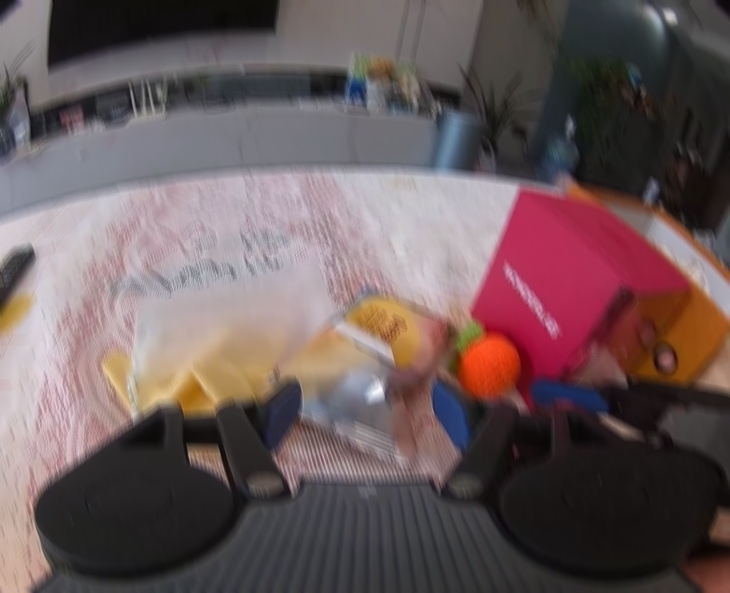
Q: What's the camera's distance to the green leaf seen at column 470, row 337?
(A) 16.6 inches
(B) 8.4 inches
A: B
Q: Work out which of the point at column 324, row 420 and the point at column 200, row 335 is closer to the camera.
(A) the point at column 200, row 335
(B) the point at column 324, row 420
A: B
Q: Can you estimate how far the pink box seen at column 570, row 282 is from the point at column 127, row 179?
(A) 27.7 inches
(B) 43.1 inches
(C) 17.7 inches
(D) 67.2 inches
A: D
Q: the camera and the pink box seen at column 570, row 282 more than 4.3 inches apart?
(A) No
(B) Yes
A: B
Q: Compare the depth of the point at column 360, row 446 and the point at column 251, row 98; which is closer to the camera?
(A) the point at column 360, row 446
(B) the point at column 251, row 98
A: A
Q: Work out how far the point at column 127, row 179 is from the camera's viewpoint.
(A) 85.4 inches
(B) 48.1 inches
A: B
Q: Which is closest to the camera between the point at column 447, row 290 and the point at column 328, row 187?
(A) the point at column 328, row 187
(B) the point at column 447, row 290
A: B
